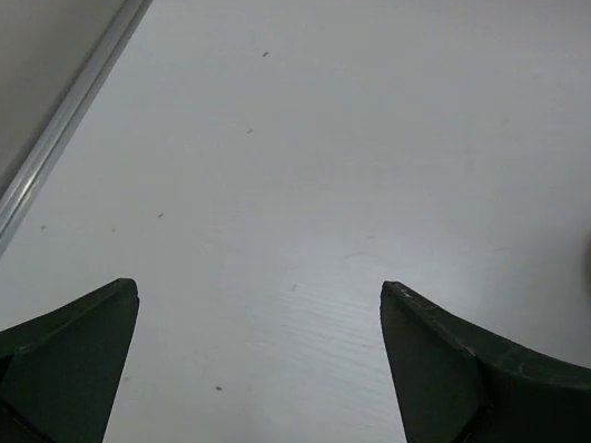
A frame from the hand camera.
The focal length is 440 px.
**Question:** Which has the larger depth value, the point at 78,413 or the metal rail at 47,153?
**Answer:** The metal rail at 47,153.

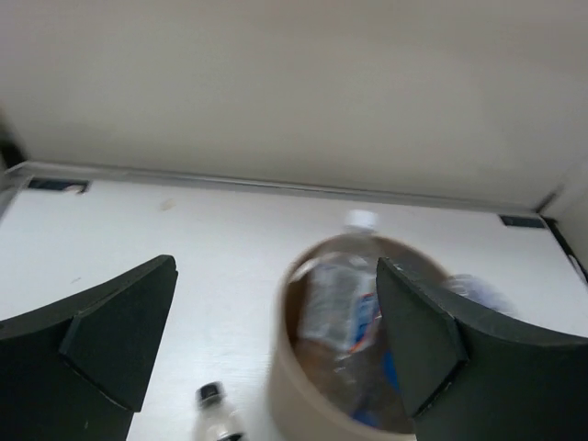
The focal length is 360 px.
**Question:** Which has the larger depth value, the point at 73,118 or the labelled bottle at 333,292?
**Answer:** The point at 73,118.

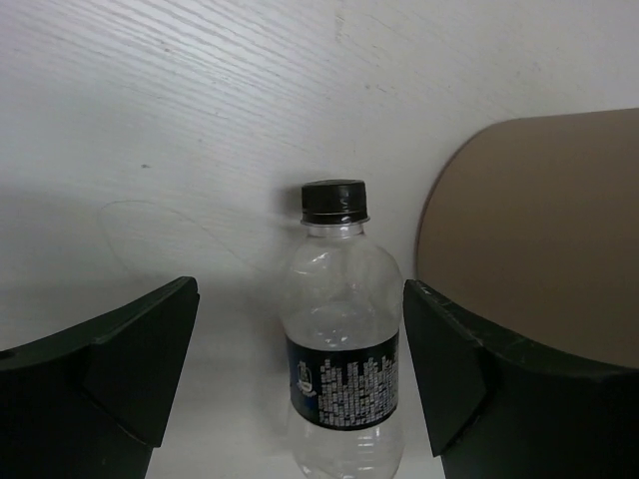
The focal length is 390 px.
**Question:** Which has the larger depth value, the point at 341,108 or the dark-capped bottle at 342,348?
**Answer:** The point at 341,108.

